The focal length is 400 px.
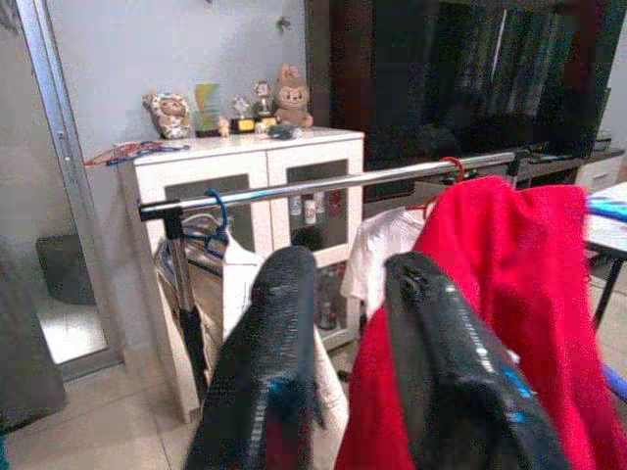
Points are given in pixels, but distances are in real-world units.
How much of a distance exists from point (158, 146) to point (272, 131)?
0.330 meters

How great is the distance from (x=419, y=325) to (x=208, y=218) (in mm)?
653

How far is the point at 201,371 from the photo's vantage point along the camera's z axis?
0.637 m

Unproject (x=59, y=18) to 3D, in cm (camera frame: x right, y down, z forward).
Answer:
(-72.0, -61.7, 109.6)

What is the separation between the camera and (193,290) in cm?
62.7

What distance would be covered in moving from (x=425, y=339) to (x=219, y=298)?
55.4cm

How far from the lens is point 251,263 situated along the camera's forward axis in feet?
1.856

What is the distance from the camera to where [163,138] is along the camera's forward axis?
1289mm

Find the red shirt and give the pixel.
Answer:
(509, 295)

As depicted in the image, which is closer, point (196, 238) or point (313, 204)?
point (196, 238)

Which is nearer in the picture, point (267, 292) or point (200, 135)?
point (267, 292)

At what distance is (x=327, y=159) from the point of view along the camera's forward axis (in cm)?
121.0

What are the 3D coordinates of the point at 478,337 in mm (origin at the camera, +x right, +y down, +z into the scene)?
(27, 16, 65)

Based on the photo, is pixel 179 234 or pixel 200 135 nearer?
pixel 179 234

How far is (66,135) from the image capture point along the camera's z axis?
1183 millimetres

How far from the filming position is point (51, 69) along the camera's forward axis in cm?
111.0

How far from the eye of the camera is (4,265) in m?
1.021

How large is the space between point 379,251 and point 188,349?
0.413 metres
